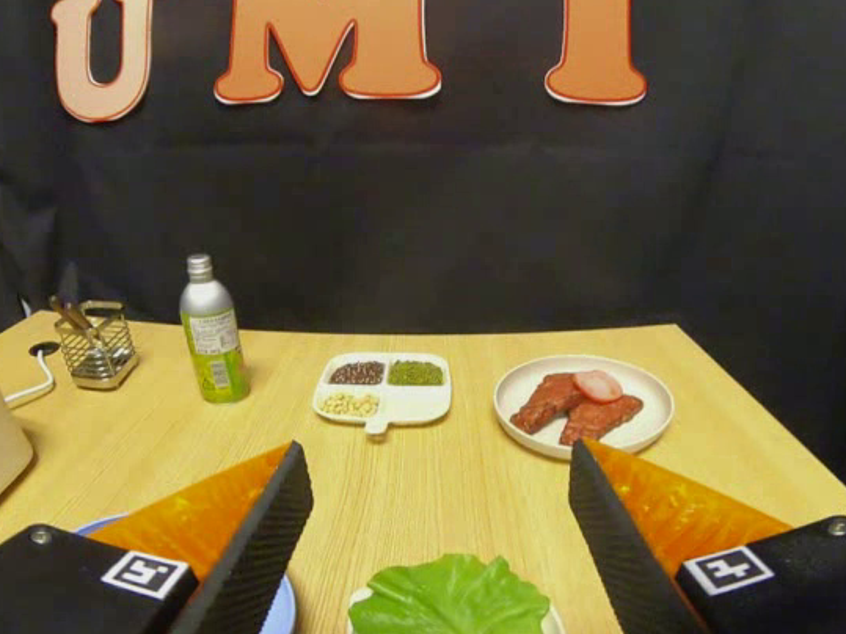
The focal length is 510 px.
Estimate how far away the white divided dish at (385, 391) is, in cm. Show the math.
Physical span ~ 15.7 cm
Edges: (314, 393), (451, 393)
Apparent span = 451 - 314 = 137 px
Distance = focal length * physical span / apparent span = 510 * 15.7 / 137 = 58.4 cm
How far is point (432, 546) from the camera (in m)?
0.34
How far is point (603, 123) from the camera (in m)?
0.72
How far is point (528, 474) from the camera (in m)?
0.43
